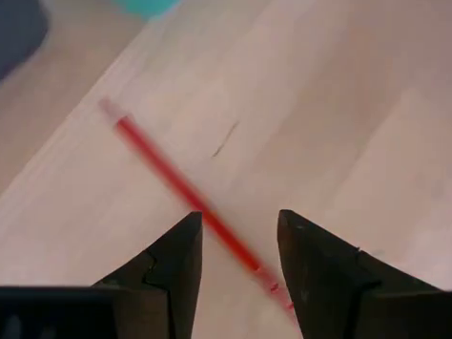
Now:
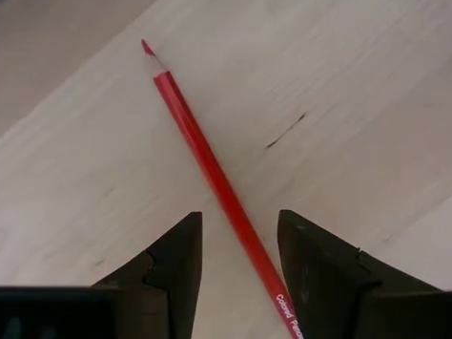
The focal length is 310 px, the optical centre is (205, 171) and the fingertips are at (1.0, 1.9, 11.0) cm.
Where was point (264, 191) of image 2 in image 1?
[222, 188]
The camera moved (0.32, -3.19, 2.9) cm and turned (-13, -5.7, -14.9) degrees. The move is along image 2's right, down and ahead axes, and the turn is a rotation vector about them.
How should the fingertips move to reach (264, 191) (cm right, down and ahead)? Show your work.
Same point in image 1: (222, 188)
Lens distortion: small
With the camera's turn undone = (222, 188) rotated by (13, 5.7, 14.9) degrees = (258, 126)
Disparity in y = 126 - 191 = -65 px
Pixels from centre = 126 - 171 = -45 px
Depth = (focal length * move down - pixels from centre * move ahead) / disparity = (310 * (-3.19) - (-45) * 2.9) / (-65) = (-988.9 - (-130.5)) / (-65) = -858.4 / (-65) = 13.2 cm
Right of the camera = (x - centre x) * depth / focal length = (264 - 205) * 13.2 / 310 = 2.5 cm
Down from the camera = (y - centre y) * depth / focal length = (191 - 171) * 13.2 / 310 = 0.9 cm
From the fingertips = (right, down, depth) - fingertips = (2.5, 0.9, 13.2) - (1.0, 1.9, 11.0) = (1.5, -1.0, 2.2) cm
Would the fingertips close on that exact spot? no
